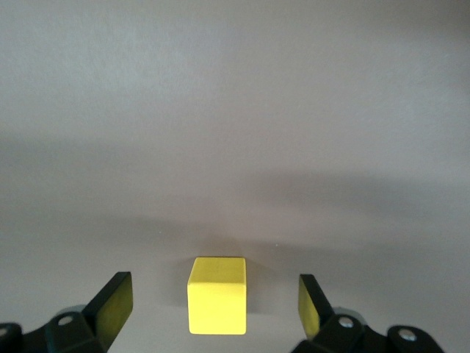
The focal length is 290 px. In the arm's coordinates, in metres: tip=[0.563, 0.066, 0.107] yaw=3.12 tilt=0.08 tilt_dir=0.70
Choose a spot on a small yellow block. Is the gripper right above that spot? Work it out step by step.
Small yellow block: at (217, 279)
Where the gripper would land: (231, 220)
Error right in the picture: about -0.010 m
Error up in the picture: about -0.040 m
Picture right, in the arm's axes = (cos(yaw), sin(yaw)) = (cos(3.12), sin(3.12)) = (-1.000, 0.022)
Picture up, in the arm's axes = (-sin(yaw), cos(yaw)) = (-0.022, -1.000)
Move = error right * picture right + error up * picture up = -0.010 * (-1.000, 0.022) + (-0.040) * (-0.022, -1.000) = (0.011, 0.040) m
New position = tip + move = (0.563, 0.066) + (0.011, 0.040) = (0.574, 0.106) m
Distance to move = sqrt(0.011^2 + 0.040^2) = 0.041 m
Lined up (within 0.02 m)? 0.041 >= 0.02, so no
